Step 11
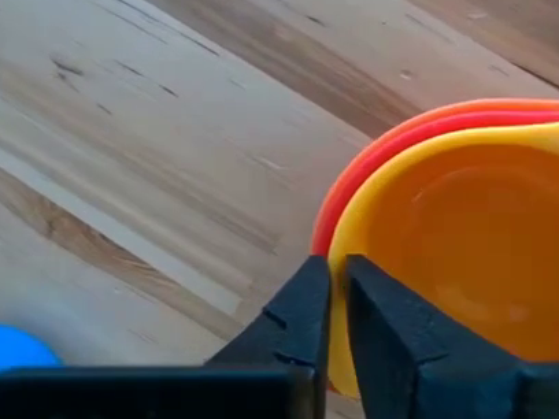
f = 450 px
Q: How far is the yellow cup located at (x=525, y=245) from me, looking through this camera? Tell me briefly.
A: Approximately 12.1 cm.
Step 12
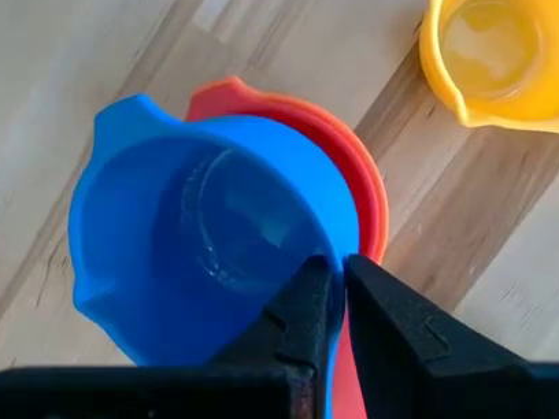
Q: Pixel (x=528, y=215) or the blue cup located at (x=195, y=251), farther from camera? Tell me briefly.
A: Looks like pixel (x=528, y=215).
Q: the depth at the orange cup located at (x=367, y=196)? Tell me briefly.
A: 14.7 cm from the camera.
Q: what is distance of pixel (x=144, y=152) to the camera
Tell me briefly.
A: Its depth is about 11.3 cm.
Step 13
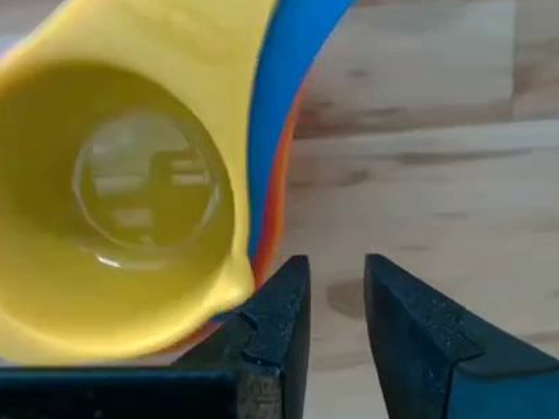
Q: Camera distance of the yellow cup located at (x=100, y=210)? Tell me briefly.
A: It's roughly 15.0 cm from the lens.
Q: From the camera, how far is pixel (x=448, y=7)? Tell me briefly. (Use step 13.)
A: I'd say 14.9 cm.
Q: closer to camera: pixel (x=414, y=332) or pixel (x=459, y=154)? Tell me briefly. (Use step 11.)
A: Pixel (x=414, y=332) is closest.
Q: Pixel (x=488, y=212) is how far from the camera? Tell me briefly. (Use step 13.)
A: It's 16.9 cm away.
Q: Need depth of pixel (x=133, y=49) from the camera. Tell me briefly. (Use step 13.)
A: 9.0 cm from the camera.
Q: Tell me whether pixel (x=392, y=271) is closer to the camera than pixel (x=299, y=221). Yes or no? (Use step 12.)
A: No.
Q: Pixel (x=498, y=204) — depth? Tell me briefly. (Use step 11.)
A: It's about 12.0 cm away.
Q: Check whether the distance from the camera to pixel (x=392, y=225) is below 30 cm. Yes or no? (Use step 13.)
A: Yes.
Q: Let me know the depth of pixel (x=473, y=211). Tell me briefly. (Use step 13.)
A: Estimated at 16.9 cm.
